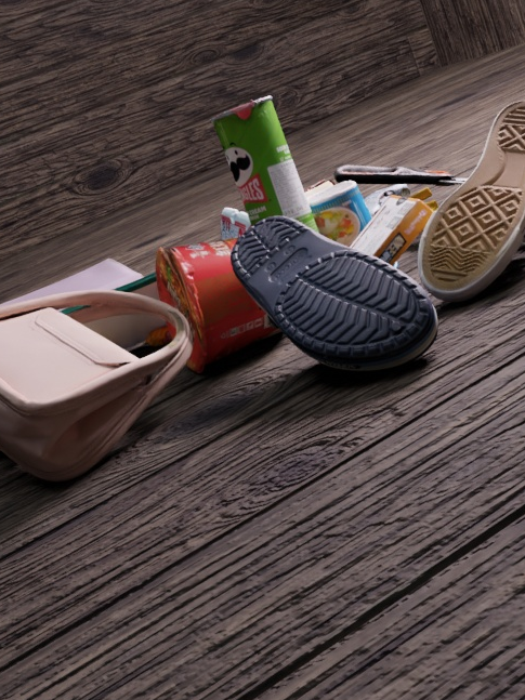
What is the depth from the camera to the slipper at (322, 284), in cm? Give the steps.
Opposite edges: (231, 251), (433, 343)
Actual size parallel to the image plane ~ 20.2 cm
Apparent size = sqrt((433 - 231)**2 + (343 - 251)**2) = 222 px
Focal length ~ 990 px
Distance from the camera = focal length * actual size / apparent size = 990 * 20.2 / 222 = 90.1 cm
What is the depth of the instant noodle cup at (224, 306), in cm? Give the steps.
Opposite edges: (181, 245), (232, 354)
Actual size parallel to the image plane ~ 12.7 cm
Apparent size = sqrt((232 - 181)**2 + (354 - 245)**2) = 120 px
Distance from the camera = focal length * actual size / apparent size = 990 * 12.7 / 120 = 104.8 cm
